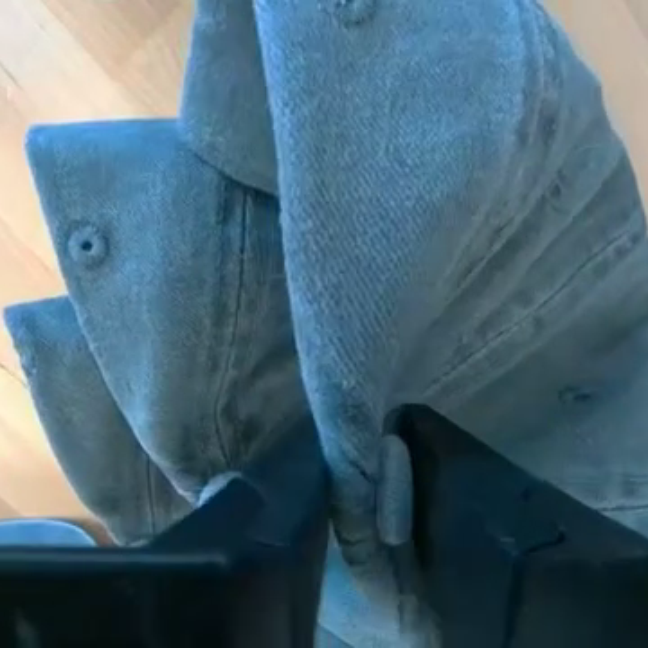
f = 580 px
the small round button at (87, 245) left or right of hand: left
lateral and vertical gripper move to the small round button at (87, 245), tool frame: 6.3 centimetres to the left, 2.8 centimetres up
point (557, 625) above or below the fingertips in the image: below
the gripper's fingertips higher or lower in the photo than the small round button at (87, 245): lower
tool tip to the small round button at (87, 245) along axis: 3.6 centimetres
